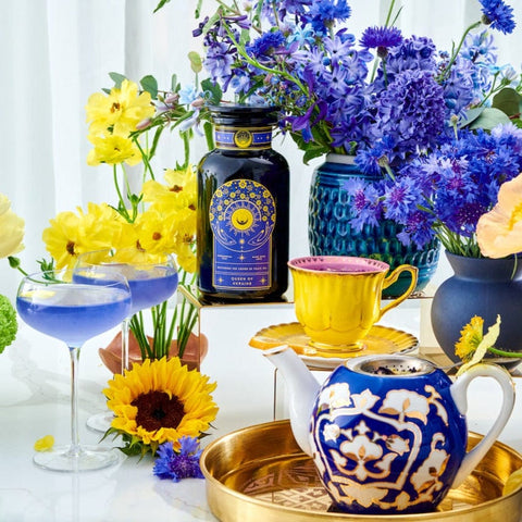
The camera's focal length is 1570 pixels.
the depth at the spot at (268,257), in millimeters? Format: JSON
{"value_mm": 1419}
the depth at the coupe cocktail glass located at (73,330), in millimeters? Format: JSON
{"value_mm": 1292}
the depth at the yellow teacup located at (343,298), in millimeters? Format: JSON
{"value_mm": 1329}
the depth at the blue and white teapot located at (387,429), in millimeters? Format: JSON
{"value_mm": 1119}
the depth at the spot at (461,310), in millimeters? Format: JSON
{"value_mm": 1339}
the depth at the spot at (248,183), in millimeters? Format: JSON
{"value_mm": 1391}
